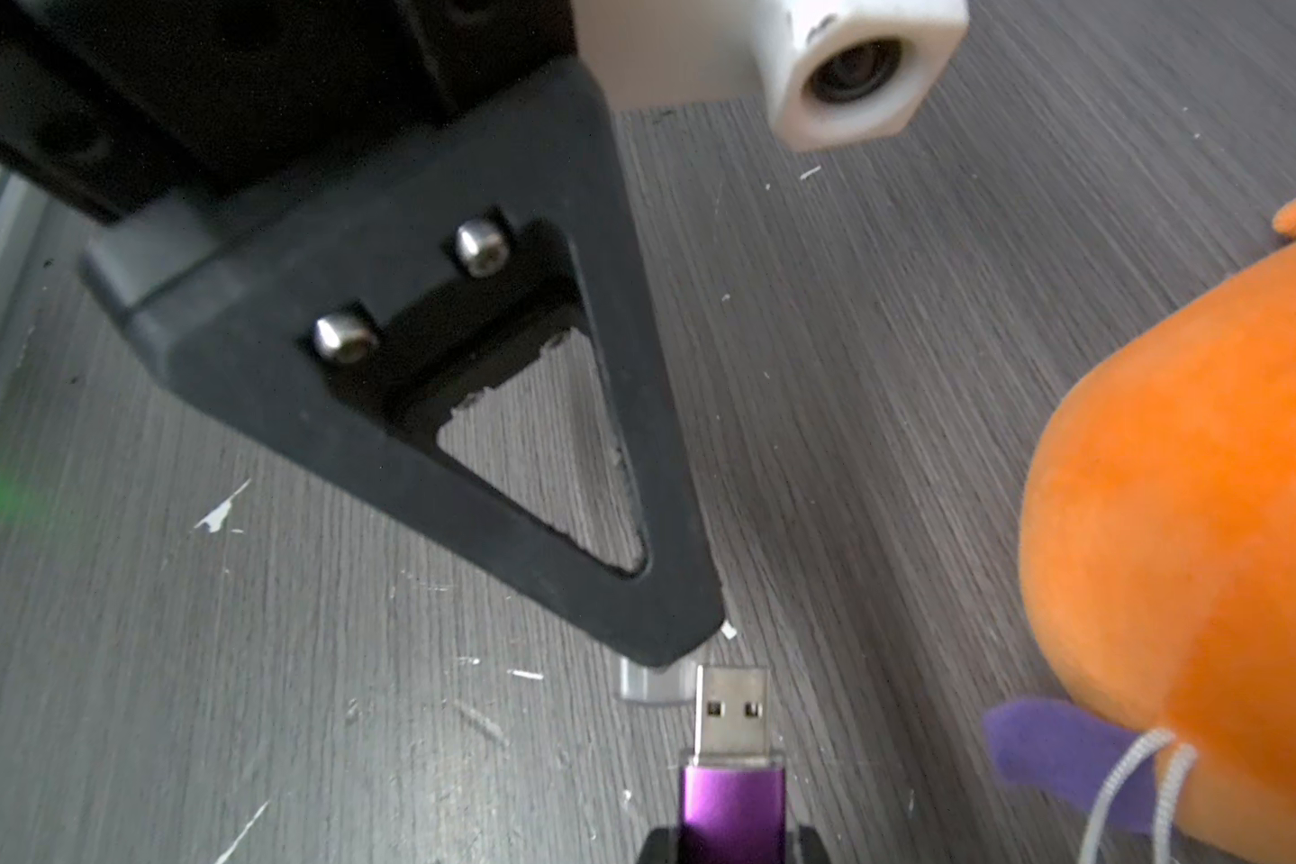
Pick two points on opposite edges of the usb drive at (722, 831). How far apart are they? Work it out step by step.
True span ≈ 1.5 cm
Edges: (680, 831), (783, 831)
Apparent span = 783 − 680 = 103 px
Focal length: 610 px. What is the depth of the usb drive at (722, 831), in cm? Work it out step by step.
Distance = focal length × true span ÷ apparent span = 610 × 1.5 ÷ 103 = 8.9 cm
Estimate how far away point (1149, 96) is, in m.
0.240
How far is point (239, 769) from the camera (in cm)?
16.8
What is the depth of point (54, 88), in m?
0.060
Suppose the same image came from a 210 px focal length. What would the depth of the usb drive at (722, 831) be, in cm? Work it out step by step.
Distance = focal length × true span ÷ apparent span = 210 × 1.5 ÷ 103 = 3.1 cm
